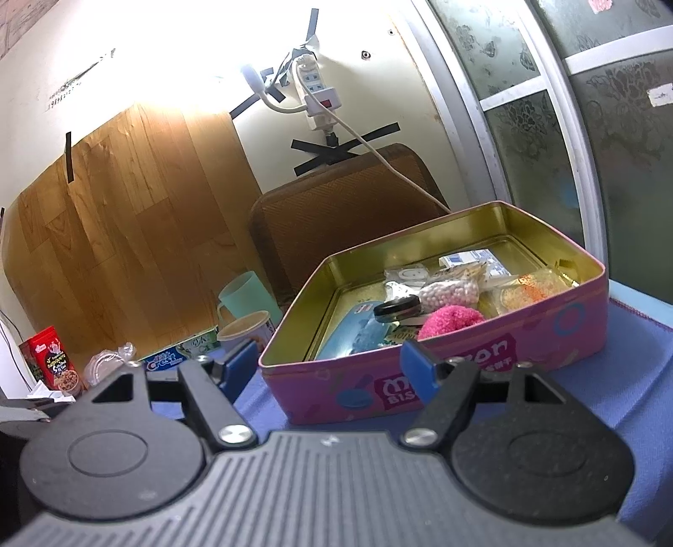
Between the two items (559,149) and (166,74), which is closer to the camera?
(559,149)

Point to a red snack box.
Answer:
(53,362)

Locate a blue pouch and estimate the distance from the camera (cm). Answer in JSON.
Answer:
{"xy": [353, 337], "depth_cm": 30.5}

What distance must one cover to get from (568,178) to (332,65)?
1.591ft

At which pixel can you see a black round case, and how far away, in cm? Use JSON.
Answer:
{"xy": [398, 310], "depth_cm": 28.4}

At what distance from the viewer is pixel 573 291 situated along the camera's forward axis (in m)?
0.160

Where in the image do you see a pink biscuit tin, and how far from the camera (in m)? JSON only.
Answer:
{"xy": [534, 341], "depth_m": 0.178}

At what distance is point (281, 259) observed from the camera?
1.863 ft

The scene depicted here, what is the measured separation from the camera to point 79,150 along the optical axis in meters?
0.489

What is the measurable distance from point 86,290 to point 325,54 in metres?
0.734

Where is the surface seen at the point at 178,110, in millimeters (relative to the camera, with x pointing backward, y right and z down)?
(-506, -295, -312)

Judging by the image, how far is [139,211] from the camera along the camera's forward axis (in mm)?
541

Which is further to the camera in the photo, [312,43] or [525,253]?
[312,43]

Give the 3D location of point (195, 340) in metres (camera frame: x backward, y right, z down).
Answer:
(-0.533, -0.247, 0.131)

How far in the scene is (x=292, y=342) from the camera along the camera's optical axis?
31.5 centimetres

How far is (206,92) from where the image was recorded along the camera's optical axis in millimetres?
508

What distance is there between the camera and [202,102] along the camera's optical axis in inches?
20.08

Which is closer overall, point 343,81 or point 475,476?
point 475,476

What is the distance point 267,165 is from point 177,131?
0.651ft

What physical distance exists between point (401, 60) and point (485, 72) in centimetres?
19.2

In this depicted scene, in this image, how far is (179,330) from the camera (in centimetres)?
60.6

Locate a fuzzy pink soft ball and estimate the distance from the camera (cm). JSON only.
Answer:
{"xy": [450, 321], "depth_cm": 22.7}
